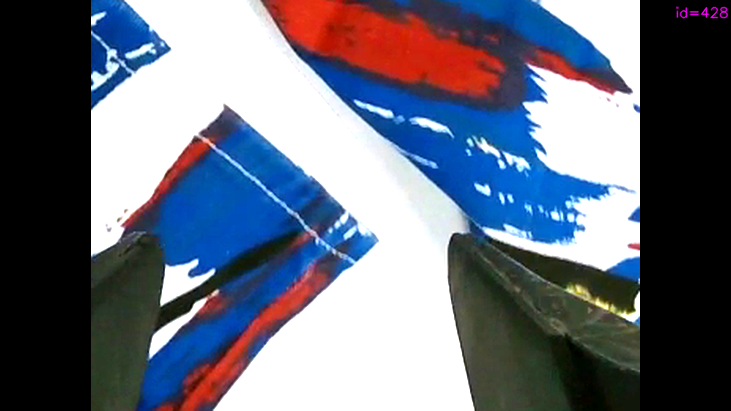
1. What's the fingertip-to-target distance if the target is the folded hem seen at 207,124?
7.3 cm
